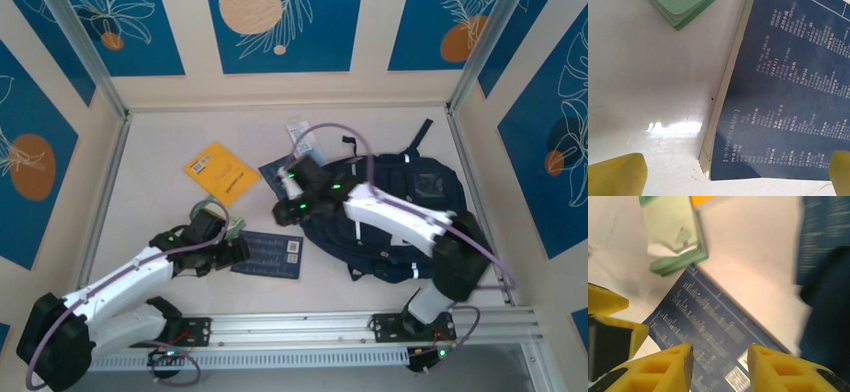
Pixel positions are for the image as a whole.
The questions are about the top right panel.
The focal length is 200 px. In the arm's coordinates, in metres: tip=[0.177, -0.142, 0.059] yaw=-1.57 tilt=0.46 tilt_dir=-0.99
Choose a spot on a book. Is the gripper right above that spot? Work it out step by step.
Book: at (811, 103)
Going straight down, the gripper lands at: (718, 135)
Error right in the image ~ 0.068 m
Error up in the image ~ 0.011 m
Image right, in the arm's axes = (cos(yaw), sin(yaw)) = (cos(-1.57), sin(-1.57)) = (0.001, -1.000)
Image up, in the arm's axes = (-sin(yaw), cos(yaw)) = (1.000, 0.001)
Move = error right * image right + error up * image up = 0.068 * (0.001, -1.000) + 0.011 * (1.000, 0.001) = (0.011, -0.068) m
Goal = tip + move = (0.177, -0.142) + (0.011, -0.068) = (0.188, -0.210) m
Length of the move = sqrt(0.011**2 + (-0.068)**2) = 0.069 m
Lined up (within 0.02 m)? 0.069 >= 0.02, so no
